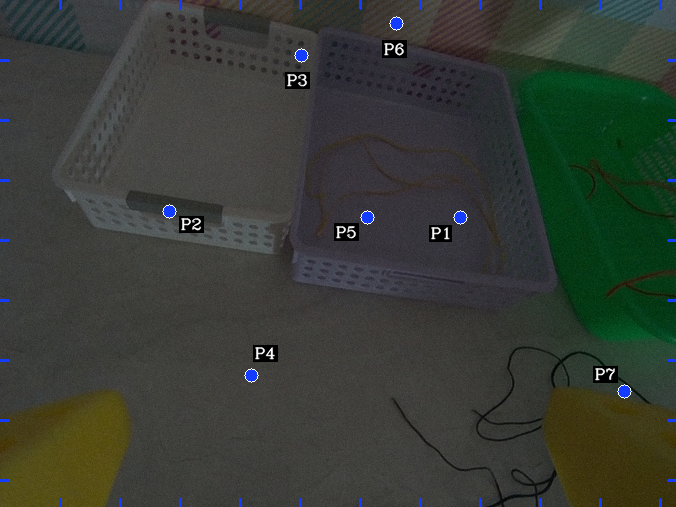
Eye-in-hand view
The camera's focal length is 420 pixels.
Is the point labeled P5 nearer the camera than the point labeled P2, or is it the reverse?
the point labeled P2
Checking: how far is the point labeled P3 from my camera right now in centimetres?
about 53.2 cm
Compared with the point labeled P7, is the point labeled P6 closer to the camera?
no
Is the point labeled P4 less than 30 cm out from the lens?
no
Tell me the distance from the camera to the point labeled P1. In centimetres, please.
about 50.9 cm
